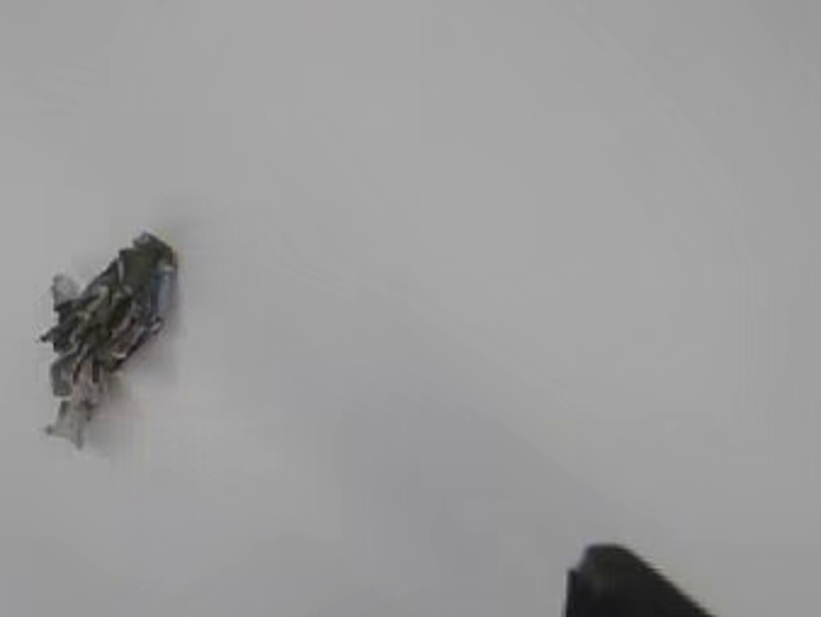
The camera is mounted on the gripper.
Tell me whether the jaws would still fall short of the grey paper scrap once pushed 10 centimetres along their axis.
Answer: Yes.
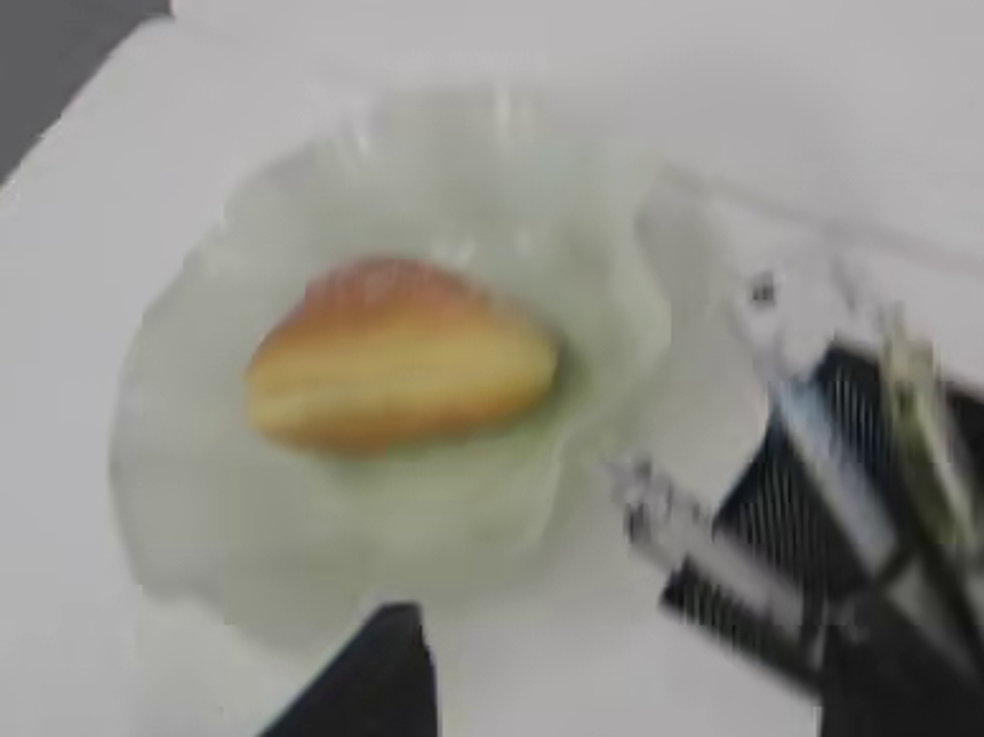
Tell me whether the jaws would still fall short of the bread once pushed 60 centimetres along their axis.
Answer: No.
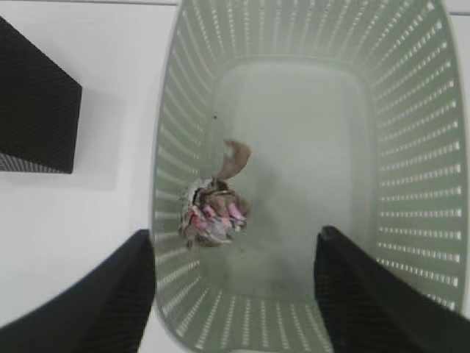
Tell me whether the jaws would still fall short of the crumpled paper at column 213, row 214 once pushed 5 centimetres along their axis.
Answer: Yes.
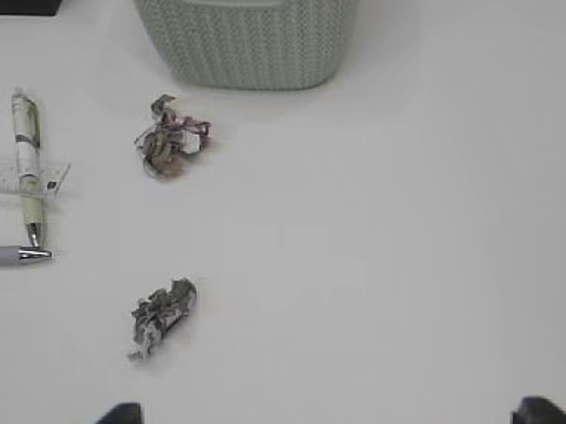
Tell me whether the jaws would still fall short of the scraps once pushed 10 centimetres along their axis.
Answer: Yes.
